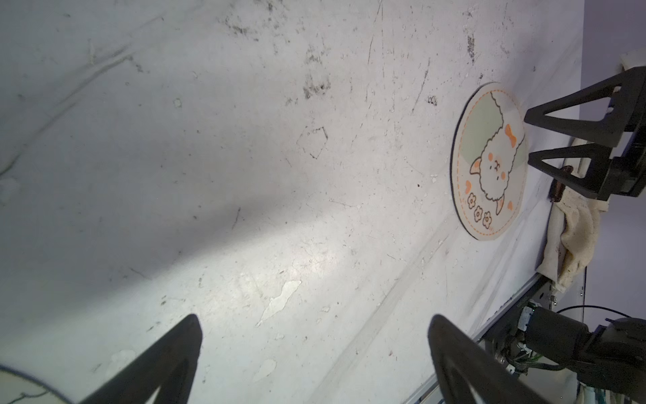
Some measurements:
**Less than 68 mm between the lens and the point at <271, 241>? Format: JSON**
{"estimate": false}

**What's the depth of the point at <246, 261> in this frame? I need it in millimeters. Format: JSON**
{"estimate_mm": 146}

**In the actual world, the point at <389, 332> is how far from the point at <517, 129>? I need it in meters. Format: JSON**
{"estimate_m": 0.30}

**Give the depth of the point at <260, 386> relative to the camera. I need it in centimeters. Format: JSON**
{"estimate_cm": 16}

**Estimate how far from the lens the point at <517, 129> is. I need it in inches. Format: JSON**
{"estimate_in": 12}

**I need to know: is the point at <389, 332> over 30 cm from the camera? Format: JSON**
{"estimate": false}

